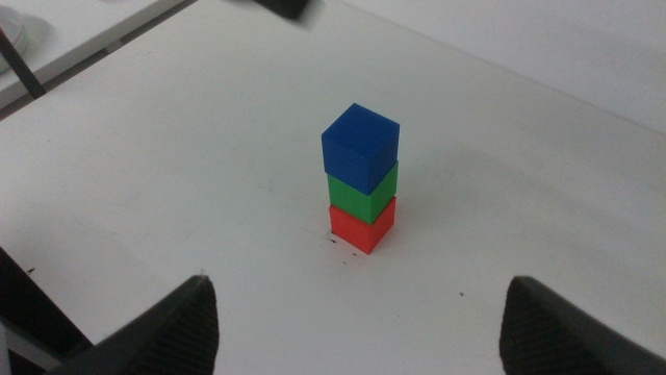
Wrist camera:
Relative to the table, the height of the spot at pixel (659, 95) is 0.05 meters.
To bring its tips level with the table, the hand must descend 0.33 meters.
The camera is 0.44 meters above the table.
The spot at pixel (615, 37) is 0.10 meters above the table.
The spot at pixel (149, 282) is 0.00 meters above the table.
